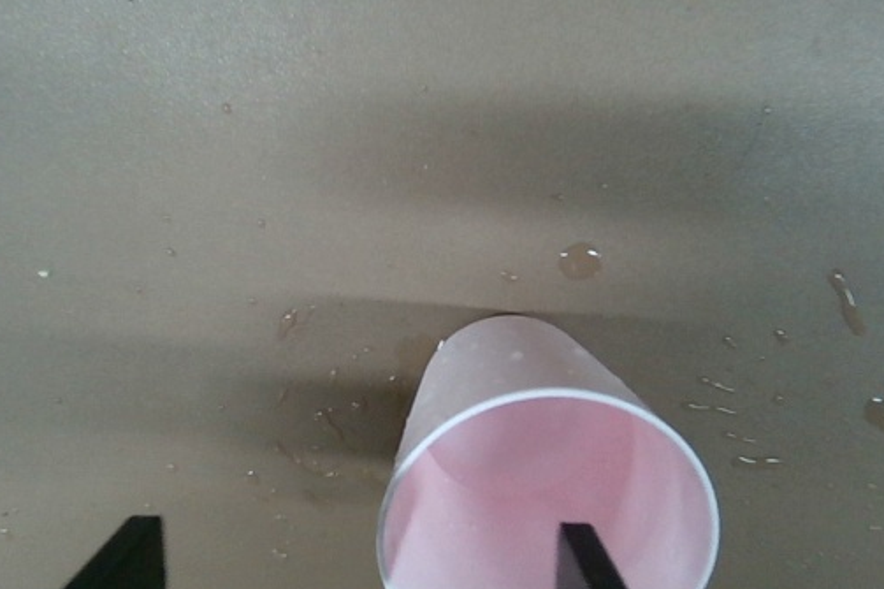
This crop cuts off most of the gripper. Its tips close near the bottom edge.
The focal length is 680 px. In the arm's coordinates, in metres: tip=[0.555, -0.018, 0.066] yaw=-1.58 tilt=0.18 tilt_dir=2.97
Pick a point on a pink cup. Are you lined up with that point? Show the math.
Pink cup: at (456, 523)
Spot straight below the gripper: (380, 424)
Gap right in the image ~ 0.024 m
Gap up in the image ~ -0.016 m
Image right, in the arm's axes = (cos(yaw), sin(yaw)) = (cos(-1.58), sin(-1.58)) = (-0.009, -1.000)
Image up, in the arm's axes = (-sin(yaw), cos(yaw)) = (1.000, -0.009)
Move = gap right * image right + gap up * image up = 0.024 * (-0.009, -1.000) + (-0.016) * (1.000, -0.009) = (-0.016, -0.024) m
Target = tip + move = (0.555, -0.018) + (-0.016, -0.024) = (0.539, -0.042) m
Length of the move = sqrt((-0.016)**2 + (-0.024)**2) = 0.029 m
Lined up (within 0.02 m)? 0.029 >= 0.02, so no
